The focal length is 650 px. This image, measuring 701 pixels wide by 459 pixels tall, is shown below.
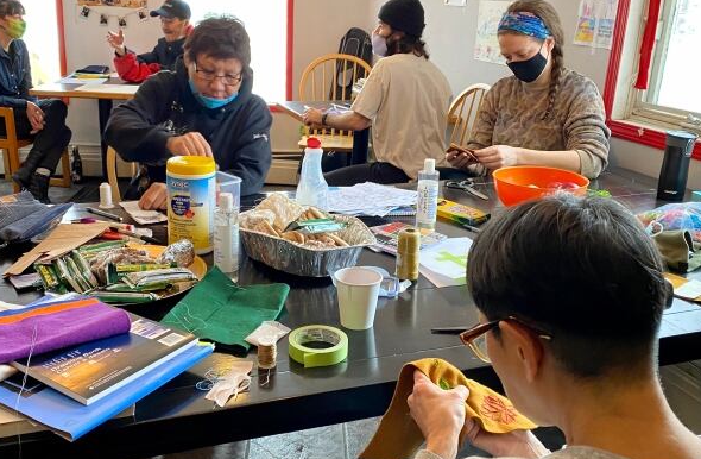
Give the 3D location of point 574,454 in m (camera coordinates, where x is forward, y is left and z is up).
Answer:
(0.65, -0.22, -0.22)

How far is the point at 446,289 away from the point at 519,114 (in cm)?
124

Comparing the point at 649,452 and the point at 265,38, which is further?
the point at 265,38

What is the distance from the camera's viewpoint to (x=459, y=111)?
3439 mm

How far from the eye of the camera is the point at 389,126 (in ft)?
9.24

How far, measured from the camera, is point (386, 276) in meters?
1.34

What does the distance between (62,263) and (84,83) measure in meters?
3.20

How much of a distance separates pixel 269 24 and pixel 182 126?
3103mm

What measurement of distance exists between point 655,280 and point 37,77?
4892 millimetres

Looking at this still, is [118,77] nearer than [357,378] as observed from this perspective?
No

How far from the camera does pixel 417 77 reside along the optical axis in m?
2.76

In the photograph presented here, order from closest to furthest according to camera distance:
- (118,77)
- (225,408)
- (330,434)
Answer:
(225,408) → (330,434) → (118,77)

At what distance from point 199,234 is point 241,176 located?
0.63m

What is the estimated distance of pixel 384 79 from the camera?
2767 millimetres

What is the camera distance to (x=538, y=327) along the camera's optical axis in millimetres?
691

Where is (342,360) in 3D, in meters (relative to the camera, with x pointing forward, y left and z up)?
(1.05, 0.01, -0.21)

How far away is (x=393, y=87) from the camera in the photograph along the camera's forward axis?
2767 mm

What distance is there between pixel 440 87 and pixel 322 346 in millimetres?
1952

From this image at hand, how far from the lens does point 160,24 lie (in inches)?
179

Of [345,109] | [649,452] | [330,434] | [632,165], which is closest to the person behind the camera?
[649,452]

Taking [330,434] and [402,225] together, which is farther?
[330,434]

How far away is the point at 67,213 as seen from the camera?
5.20 feet

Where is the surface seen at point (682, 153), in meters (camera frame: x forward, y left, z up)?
(1.95, -0.96, 0.22)
